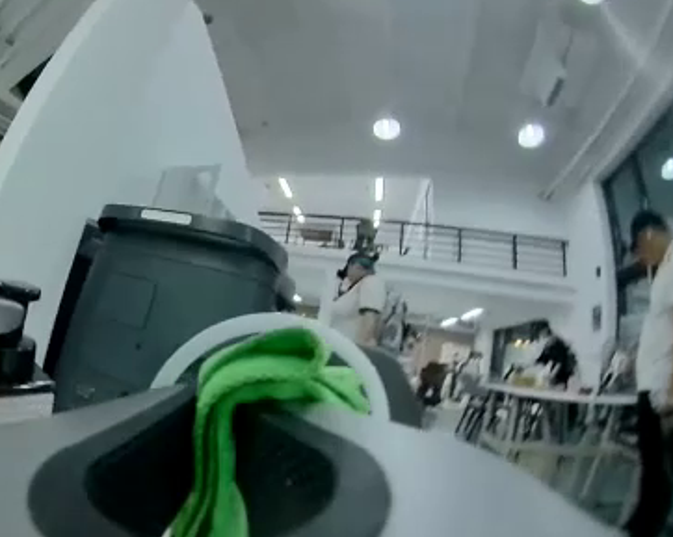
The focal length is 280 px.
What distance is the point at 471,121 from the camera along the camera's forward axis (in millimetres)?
4917

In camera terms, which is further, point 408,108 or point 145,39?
point 408,108

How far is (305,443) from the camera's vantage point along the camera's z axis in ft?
0.228

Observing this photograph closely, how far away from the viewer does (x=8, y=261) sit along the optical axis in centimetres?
30.9

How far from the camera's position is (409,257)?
5.728 metres

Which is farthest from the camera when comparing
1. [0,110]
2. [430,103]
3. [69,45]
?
[430,103]

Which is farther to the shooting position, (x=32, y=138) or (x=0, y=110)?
(x=0, y=110)

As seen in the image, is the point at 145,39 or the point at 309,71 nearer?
the point at 145,39

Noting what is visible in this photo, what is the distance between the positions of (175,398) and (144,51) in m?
1.024

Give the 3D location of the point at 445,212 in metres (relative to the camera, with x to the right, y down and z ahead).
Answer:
(2.309, -1.120, 6.142)

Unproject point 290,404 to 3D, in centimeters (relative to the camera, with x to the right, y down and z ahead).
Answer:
(-1.3, 4.6, 9.1)

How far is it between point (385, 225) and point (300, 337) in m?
6.213

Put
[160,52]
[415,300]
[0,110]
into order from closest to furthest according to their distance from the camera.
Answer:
[160,52] < [0,110] < [415,300]

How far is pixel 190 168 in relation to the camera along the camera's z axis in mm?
1837

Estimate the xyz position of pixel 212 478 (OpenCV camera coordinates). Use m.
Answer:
(-0.039, 0.080, 0.085)

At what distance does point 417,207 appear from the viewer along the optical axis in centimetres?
621.6

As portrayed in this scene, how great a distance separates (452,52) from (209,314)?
5.039m

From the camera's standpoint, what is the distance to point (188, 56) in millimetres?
1841

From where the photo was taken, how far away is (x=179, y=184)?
5.885ft

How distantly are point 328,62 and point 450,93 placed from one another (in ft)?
6.845

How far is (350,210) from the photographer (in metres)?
6.291

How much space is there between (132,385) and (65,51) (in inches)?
36.09

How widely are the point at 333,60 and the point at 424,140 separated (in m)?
2.326
